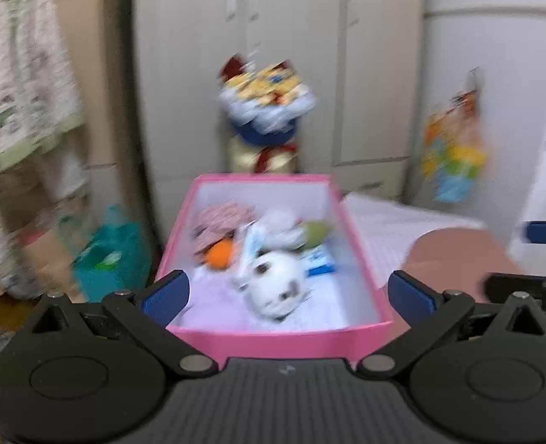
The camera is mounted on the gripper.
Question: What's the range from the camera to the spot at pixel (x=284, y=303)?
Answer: 34.6cm.

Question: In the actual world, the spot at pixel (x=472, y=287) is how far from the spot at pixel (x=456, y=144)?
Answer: 54.1cm.

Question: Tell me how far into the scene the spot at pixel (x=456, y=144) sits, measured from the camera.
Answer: 77.3cm.

